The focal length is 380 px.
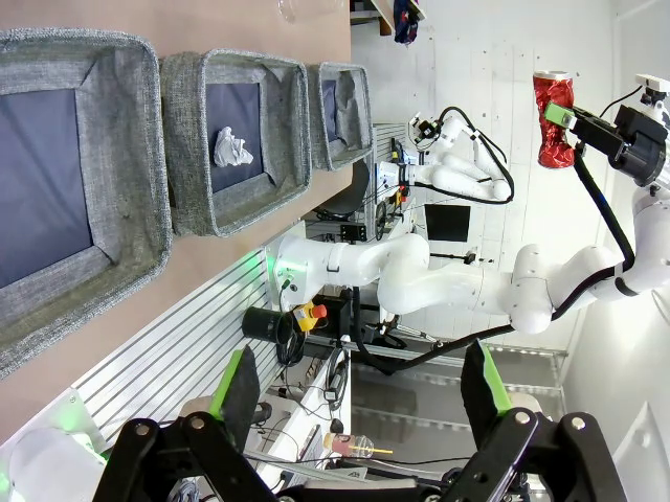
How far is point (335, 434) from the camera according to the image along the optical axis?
128.6 centimetres

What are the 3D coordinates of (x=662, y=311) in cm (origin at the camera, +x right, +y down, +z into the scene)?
(210.9, 35.9, 181.0)

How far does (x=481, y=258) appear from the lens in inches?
142.16

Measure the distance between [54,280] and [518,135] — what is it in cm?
351.7

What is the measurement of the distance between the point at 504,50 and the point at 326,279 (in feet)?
9.786

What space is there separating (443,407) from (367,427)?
0.778 metres

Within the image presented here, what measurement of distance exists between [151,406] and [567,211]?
3.632m

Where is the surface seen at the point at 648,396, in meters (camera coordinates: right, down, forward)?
(2.158, 0.982, 1.872)

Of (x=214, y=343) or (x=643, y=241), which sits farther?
(x=214, y=343)

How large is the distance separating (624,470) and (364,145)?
2.906 meters

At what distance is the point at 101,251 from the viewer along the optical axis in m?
0.334

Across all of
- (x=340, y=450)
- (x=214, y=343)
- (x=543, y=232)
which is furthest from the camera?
(x=543, y=232)

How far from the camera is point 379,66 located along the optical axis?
3.203 meters

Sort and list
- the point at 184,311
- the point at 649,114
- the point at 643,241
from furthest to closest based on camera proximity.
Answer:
1. the point at 184,311
2. the point at 643,241
3. the point at 649,114

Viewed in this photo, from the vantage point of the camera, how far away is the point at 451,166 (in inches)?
79.70

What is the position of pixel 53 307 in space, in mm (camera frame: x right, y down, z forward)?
(-260, 47, 275)

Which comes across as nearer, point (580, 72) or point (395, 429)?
point (580, 72)

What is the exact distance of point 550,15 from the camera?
8.139 ft

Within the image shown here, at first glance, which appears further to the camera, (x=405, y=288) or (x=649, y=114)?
(x=405, y=288)

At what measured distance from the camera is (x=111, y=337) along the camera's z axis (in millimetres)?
366

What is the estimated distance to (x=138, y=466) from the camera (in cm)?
7.3

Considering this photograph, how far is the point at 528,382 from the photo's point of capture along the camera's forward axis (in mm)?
3545

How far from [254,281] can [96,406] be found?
523 millimetres
